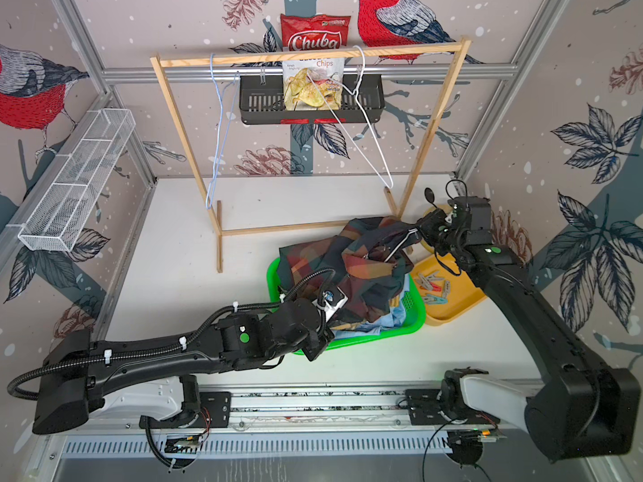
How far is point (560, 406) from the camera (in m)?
0.398
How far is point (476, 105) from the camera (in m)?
1.091
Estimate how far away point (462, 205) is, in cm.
62.8
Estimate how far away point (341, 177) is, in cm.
127.2
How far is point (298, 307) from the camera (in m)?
0.540
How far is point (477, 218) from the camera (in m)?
0.609
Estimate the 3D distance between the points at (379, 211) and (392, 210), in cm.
4.4
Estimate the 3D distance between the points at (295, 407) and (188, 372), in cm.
39.2
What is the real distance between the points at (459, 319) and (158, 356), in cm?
73.0
